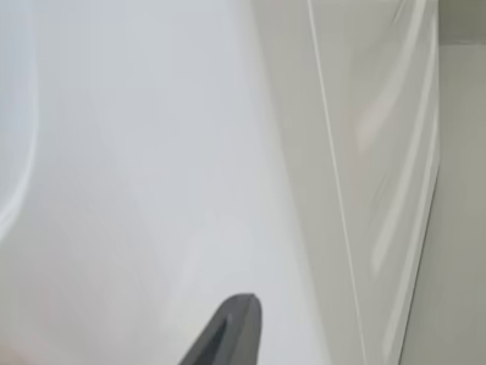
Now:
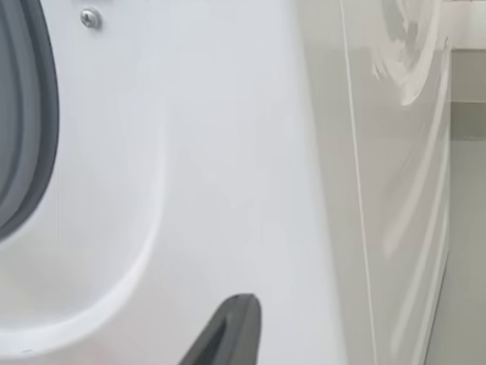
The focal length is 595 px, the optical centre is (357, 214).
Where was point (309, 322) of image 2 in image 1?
[256, 227]
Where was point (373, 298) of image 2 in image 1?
[344, 199]
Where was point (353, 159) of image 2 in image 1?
out of view
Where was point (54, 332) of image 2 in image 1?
out of view
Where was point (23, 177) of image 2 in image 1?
out of view
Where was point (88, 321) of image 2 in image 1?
out of view
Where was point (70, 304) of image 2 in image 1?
out of view
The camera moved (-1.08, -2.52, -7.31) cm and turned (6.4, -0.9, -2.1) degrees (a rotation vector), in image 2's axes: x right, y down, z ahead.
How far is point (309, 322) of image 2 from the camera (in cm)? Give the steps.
Same point in image 1: (256, 227)
Lens distortion: small
Corrected for the turn = (256, 227) rotated by (-6.4, 0.9, 2.1) degrees = (263, 290)
Parallax in x = 263 - 309 = -46 px
Pixels from centre = 263 - 357 = -94 px
Depth = (focal length · move right - pixels from centre · move ahead) / parallax = (595 · (-1.08) - (-94) · (-7.31)) / (-46) = (-642.6 - 687.14) / (-46) = -1329.74 / (-46) = 28.9 cm
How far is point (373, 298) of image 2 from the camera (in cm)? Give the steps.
Same point in image 1: (344, 199)
Lens distortion: small
Corrected for the turn = (344, 199) rotated by (-6.4, 0.9, 2.1) degrees = (353, 265)
Parallax in y = 265 - 298 = -33 px
Pixels from centre = 265 - 214 = 51 px
Depth = (focal length · move down - pixels from centre · move ahead) / parallax = (595 · (-2.52) - 51 · (-7.31)) / (-33) = (-1499.4 - (-372.81)) / (-33) = -1126.59 / (-33) = 34.1 cm
